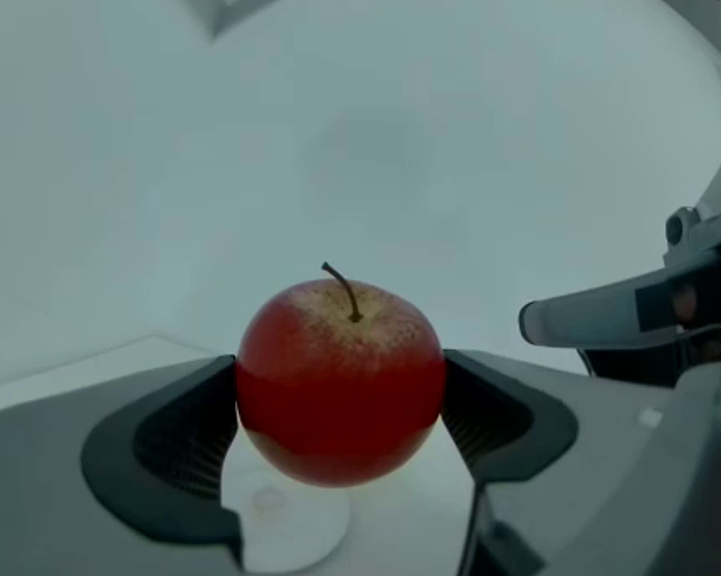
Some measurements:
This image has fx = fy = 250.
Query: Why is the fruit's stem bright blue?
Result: The stem isn't blue; it is dark brown.
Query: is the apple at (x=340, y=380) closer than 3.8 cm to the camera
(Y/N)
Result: N
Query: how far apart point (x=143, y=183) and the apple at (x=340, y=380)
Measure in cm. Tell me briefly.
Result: Approximately 61.4 cm.
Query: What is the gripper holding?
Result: It is holding a red apple.
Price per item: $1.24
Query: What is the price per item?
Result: $1.24
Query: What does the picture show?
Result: A gripper with two dark-padded fingers holds a red fruit with a stem in front of a pale, plain background, with part of some grey and black equipment at the right.
